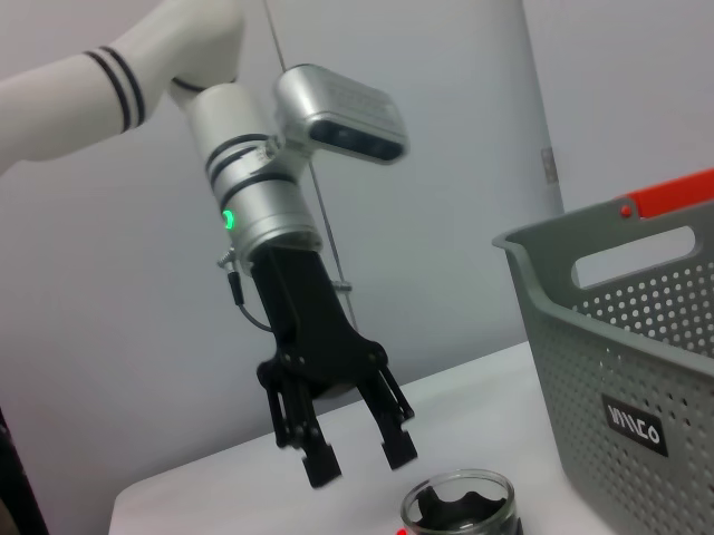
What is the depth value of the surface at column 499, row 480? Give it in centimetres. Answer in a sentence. The surface at column 499, row 480 has a depth from the camera of 46.1cm.
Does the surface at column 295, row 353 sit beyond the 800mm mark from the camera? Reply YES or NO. NO
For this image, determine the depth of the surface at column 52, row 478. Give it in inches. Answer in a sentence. The camera is separated from the surface at column 52, row 478 by 31.0in.
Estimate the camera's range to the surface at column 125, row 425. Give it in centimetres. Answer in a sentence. The estimated depth of the surface at column 125, row 425 from the camera is 79.9cm.
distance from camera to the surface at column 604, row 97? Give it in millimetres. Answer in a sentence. From the lens, the surface at column 604, row 97 is about 707mm away.
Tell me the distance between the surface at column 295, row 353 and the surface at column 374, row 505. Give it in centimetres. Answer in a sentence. The estimated distance from the surface at column 374, row 505 to the surface at column 295, row 353 is 21.6cm.
